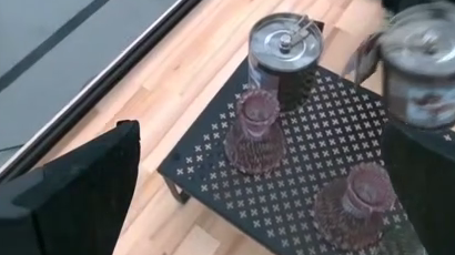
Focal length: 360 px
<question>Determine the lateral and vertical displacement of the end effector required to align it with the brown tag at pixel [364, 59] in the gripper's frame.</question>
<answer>Right: 11.0 cm and down: 4.1 cm.</answer>
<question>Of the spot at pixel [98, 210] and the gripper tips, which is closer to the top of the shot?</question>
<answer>The gripper tips.</answer>
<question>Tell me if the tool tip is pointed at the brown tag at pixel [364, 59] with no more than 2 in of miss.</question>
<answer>No.</answer>
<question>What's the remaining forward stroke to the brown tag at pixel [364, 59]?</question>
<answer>21.9 cm.</answer>
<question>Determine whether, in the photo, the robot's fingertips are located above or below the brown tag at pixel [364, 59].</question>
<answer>Below.</answer>
